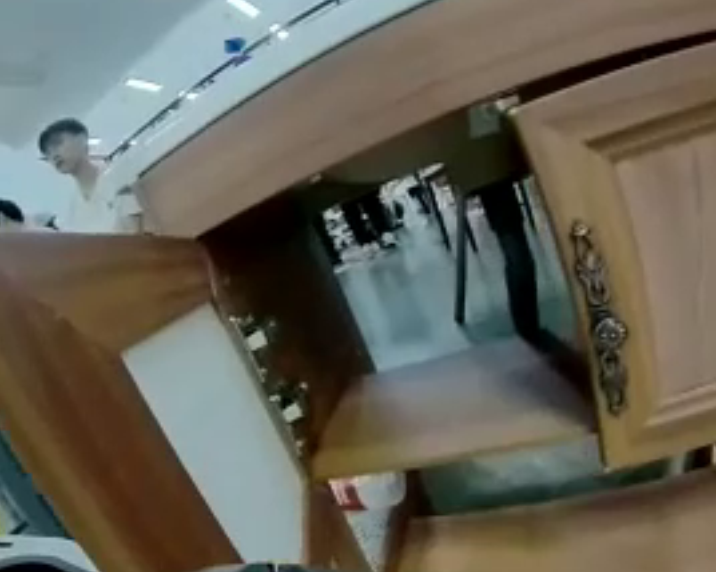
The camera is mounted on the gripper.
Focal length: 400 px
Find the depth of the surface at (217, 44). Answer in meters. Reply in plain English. From the lens, the surface at (217, 44) is about 5.755 m away.
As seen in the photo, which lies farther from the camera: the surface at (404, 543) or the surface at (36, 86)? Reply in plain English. When the surface at (404, 543) and the surface at (36, 86) are compared by camera distance, the farther is the surface at (36, 86).
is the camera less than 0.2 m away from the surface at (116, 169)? No
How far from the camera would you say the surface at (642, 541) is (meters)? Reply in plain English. The depth at the surface at (642, 541) is 0.424 m.
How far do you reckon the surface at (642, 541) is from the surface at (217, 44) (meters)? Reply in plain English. The actual distance between the surface at (642, 541) and the surface at (217, 44) is close to 7.153 m.
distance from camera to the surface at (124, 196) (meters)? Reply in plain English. From the viewpoint of this photo, the surface at (124, 196) is 0.333 m away.
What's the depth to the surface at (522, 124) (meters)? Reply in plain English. The surface at (522, 124) is at a depth of 0.255 m.
